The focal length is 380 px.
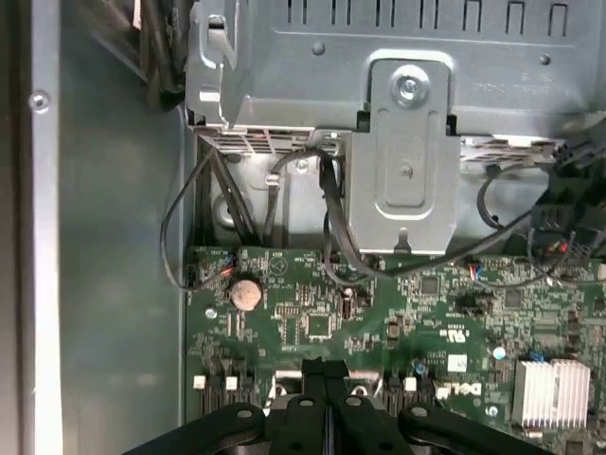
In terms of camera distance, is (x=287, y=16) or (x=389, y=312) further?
(x=389, y=312)

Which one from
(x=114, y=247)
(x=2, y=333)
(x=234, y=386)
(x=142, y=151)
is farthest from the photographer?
(x=234, y=386)

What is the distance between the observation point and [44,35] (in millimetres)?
95

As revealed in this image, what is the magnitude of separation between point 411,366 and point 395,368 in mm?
11

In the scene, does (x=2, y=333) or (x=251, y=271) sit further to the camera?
(x=251, y=271)

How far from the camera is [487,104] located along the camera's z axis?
166mm

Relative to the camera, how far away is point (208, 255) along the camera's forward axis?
0.250 m

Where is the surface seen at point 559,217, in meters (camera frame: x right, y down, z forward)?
(0.129, -0.007, 0.187)

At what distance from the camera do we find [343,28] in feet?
0.532

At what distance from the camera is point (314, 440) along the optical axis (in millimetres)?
87

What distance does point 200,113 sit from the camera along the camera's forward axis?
16.5 cm

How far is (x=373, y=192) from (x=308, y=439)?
10.7cm

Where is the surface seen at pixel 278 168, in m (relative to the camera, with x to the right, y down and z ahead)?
(-0.016, -0.043, 0.254)

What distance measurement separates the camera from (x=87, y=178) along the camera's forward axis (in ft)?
0.414

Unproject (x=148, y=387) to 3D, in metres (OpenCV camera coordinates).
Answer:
(-0.081, 0.081, 0.195)

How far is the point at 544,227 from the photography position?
0.198 metres

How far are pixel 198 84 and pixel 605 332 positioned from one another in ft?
1.002

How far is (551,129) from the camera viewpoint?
169 millimetres

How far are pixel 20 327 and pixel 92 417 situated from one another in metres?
0.052

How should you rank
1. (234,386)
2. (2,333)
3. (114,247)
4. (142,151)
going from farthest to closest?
(234,386)
(142,151)
(114,247)
(2,333)

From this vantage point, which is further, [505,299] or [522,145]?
[505,299]

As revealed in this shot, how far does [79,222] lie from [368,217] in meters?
0.112

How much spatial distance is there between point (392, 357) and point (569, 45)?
0.201 metres
